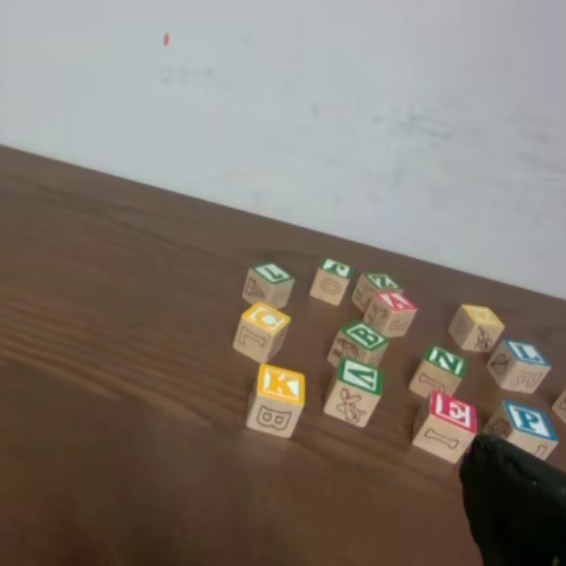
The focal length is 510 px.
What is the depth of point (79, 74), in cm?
58.8
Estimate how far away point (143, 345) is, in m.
0.375
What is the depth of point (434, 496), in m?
0.310
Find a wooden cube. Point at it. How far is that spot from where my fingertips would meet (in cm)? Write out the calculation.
Where the fingertips would meet: at (207, 464), depth ≈ 9.5 cm
Wooden cube: at (445, 426), depth ≈ 32.8 cm
Forward = object depth - fingertip depth = 32.8 - 9.5 = 23.3 cm
Right of the fingertips ≈ 15.1 cm
Down from the fingertips ≈ 5.9 cm
Total distance = √(forward² + right² + down²) = √(23.3² + 15.1² + 5.9²) = 28.4 cm
